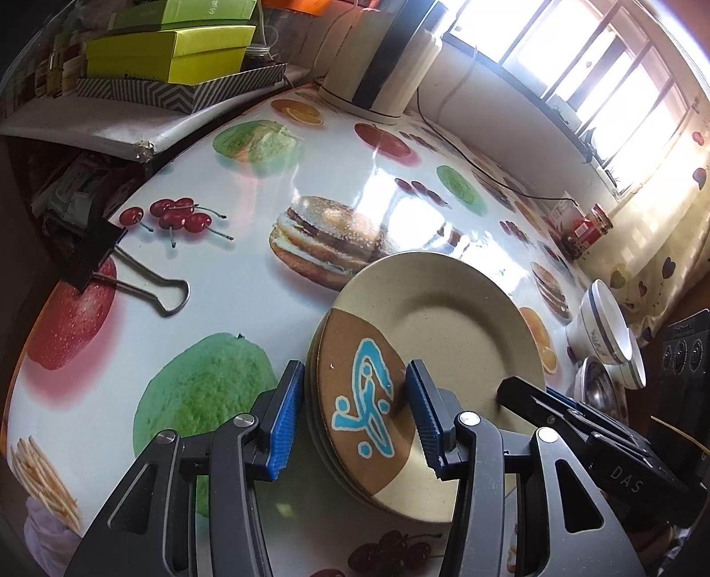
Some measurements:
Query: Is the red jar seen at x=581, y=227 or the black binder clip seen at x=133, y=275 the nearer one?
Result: The black binder clip
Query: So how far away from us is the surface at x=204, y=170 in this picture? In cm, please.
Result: ~17.3 centimeters
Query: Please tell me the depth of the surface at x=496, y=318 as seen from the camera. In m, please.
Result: ~0.155 meters
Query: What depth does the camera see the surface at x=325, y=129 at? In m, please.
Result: ~0.273 meters
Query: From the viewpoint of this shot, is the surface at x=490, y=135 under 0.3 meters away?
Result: No
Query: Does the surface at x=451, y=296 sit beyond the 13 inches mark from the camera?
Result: No
